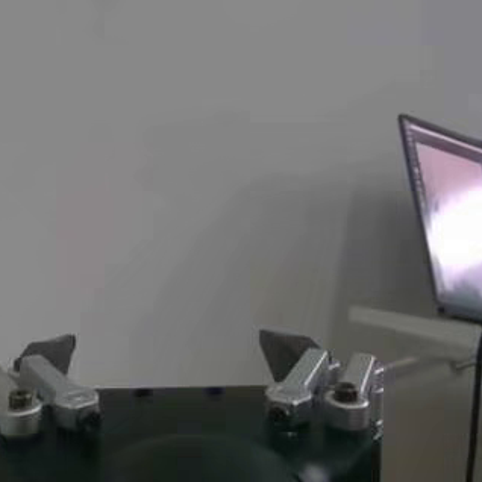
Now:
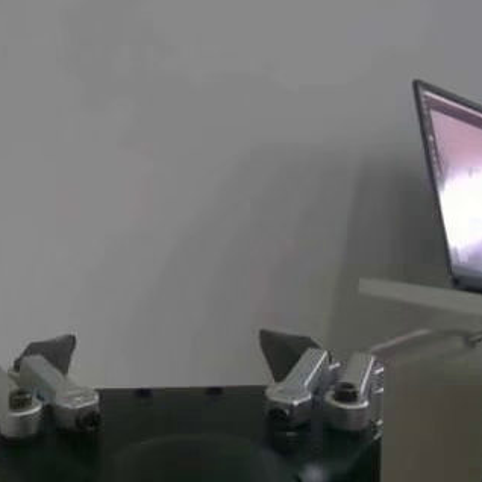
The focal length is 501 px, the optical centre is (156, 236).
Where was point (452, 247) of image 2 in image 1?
[438, 276]
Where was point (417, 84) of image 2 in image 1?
[403, 118]
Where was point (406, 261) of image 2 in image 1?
[400, 288]
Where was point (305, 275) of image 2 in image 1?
[300, 303]
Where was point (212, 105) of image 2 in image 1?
[206, 142]
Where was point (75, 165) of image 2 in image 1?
[75, 202]
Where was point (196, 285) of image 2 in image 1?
[193, 315]
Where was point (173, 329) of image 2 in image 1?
[171, 357]
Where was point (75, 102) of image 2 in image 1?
[75, 143]
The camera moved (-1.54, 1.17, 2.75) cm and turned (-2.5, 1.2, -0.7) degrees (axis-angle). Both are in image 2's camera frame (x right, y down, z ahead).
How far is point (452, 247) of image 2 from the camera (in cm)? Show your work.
In image 1: (438, 276)
Lens distortion: small
Corrected for the turn = (438, 276) rotated by (2.5, -1.2, 0.7) degrees = (423, 257)
Disparity in x = 423 - 452 = -29 px
Pixels from centre = 423 - 156 = 267 px
Depth = (focal length · move right - pixels from centre · move ahead) / disparity = (501 · (-1.54) - 267 · 2.75) / (-29) = (-771.54 - 734.25) / (-29) = -1505.79 / (-29) = 51.9 cm
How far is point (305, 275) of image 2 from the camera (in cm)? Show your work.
In image 1: (300, 303)
Lens distortion: small
Corrected for the turn = (300, 303) rotated by (2.5, -1.2, 0.7) degrees = (287, 282)
Disparity in x = 287 - 305 = -18 px
Pixels from centre = 287 - 156 = 131 px
Depth = (focal length · move right - pixels from centre · move ahead) / disparity = (501 · (-1.54) - 131 · 2.75) / (-18) = (-771.54 - 360.25) / (-18) = -1131.79 / (-18) = 62.9 cm
